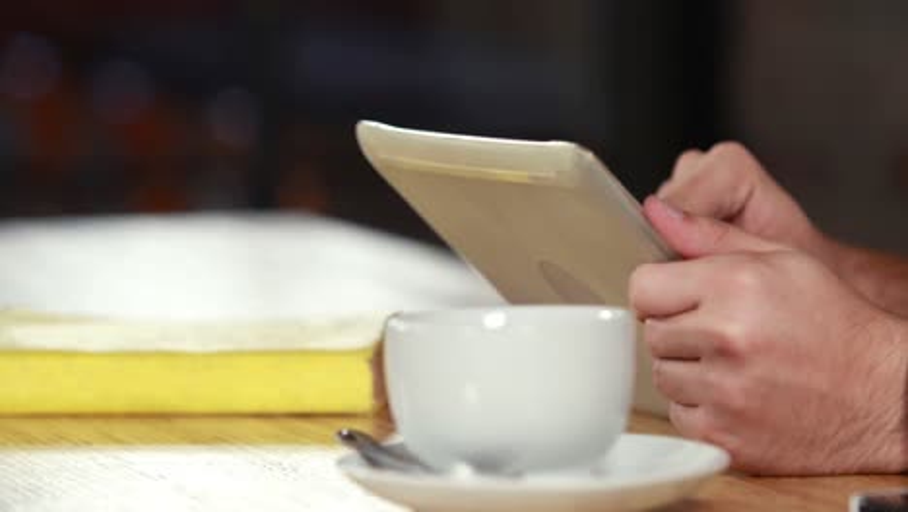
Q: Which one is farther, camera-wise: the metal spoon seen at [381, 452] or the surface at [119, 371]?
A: The surface at [119, 371]
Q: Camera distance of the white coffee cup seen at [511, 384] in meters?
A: 1.19 m
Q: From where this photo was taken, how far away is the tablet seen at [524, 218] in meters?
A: 1.42 m
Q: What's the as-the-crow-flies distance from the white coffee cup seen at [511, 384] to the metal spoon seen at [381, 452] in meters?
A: 0.09 m
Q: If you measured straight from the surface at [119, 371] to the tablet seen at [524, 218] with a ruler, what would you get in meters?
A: 0.25 m
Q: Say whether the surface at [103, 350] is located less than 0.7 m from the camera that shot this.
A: No
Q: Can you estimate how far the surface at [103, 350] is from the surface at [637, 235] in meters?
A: 0.33 m
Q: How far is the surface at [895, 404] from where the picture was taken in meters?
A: 1.40 m
